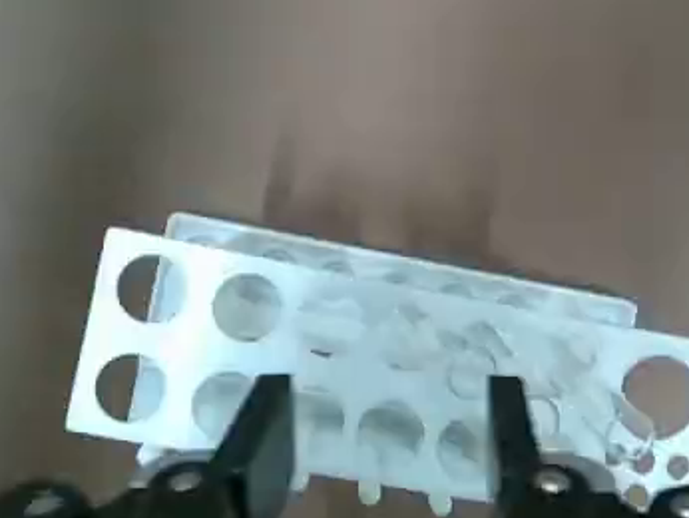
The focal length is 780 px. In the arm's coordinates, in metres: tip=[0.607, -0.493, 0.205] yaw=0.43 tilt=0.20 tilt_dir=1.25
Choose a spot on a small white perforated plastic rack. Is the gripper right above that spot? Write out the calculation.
Small white perforated plastic rack: at (391, 355)
Spot straight below the gripper: (371, 316)
Offset right in the picture ≈ 0.007 m
Offset up in the picture ≈ -0.014 m
Picture right, in the arm's axes = (cos(yaw), sin(yaw)) = (cos(0.43), sin(0.43)) = (0.909, 0.417)
Picture up, in the arm's axes = (-sin(yaw), cos(yaw)) = (-0.417, 0.909)
Move = offset right × picture right + offset up × picture up = 0.007 × (0.909, 0.417) + (-0.014) × (-0.417, 0.909) = (0.012, -0.010) m
Target = tip + move = (0.607, -0.493) + (0.012, -0.010) = (0.619, -0.503) m
Distance to move = √(0.012² + (-0.010)²) = 0.016 m
Lined up (within 0.02 m)? 0.016 < 0.02, so yes
